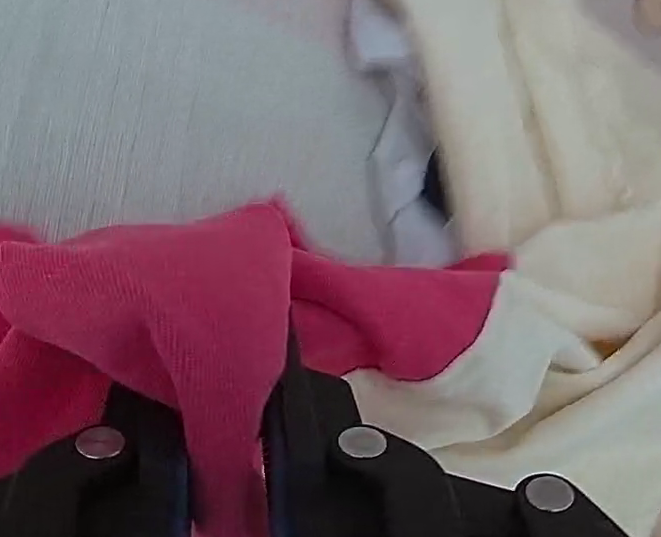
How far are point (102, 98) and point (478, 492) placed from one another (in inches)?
6.03

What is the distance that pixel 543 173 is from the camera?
29.1 cm

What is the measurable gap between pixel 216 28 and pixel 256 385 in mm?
156

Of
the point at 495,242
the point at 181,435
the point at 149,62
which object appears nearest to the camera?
the point at 181,435

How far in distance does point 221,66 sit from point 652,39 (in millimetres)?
467

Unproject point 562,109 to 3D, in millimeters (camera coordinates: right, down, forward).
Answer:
(124, -77, 300)

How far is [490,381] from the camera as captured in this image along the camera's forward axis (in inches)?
7.95

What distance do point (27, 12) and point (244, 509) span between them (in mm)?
154

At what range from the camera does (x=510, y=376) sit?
205 millimetres

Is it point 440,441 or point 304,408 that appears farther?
point 440,441

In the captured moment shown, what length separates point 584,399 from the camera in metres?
0.223

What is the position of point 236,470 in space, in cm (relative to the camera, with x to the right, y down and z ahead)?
(-1.4, 3.2, 9.3)

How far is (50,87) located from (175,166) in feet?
0.154

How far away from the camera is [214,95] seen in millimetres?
203

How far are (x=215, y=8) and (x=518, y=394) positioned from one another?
17.6 centimetres

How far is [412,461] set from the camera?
0.083 m

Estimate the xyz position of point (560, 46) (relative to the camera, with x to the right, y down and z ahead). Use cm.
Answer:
(13.1, -11.5, 30.8)

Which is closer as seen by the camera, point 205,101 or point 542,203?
point 205,101

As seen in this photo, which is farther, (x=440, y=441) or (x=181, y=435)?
(x=440, y=441)

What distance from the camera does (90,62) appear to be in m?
0.172

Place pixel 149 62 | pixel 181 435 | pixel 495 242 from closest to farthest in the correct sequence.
pixel 181 435, pixel 149 62, pixel 495 242

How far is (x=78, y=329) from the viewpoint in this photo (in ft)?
0.316

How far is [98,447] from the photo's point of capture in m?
0.080
